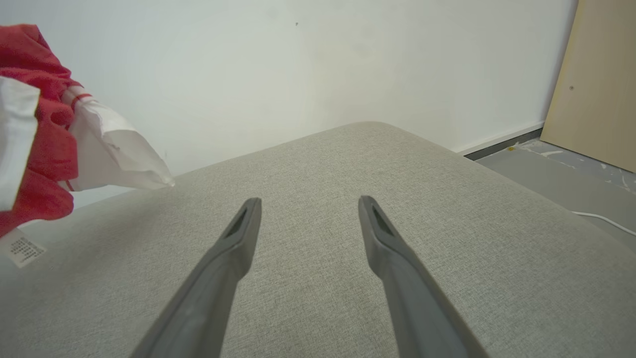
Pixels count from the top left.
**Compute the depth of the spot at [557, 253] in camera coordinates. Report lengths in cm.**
18.3

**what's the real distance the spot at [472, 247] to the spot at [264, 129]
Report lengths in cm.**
54.3

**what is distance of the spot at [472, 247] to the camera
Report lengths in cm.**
20.2

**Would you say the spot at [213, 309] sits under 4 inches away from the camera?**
yes

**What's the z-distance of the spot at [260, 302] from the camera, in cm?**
20.0

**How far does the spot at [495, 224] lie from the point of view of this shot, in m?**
0.217

